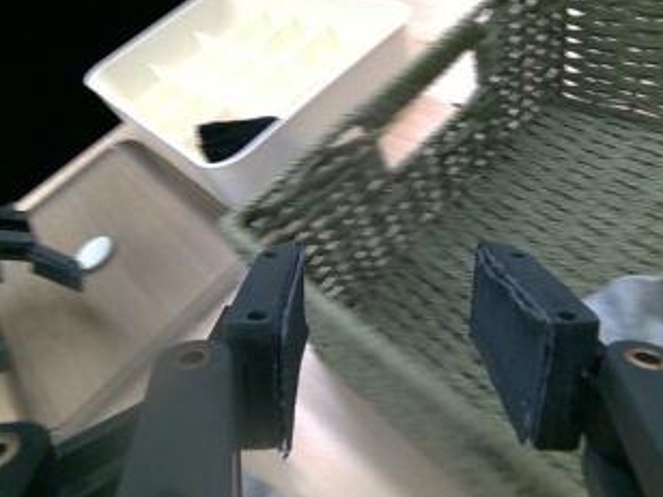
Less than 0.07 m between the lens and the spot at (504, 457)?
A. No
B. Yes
A
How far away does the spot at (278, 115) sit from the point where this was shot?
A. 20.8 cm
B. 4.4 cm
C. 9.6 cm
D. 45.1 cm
D
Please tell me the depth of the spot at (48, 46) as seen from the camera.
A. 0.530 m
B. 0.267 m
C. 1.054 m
C
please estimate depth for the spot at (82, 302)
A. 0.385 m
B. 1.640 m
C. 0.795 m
A
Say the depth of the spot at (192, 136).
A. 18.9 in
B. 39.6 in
A
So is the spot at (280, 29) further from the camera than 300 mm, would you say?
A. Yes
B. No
A
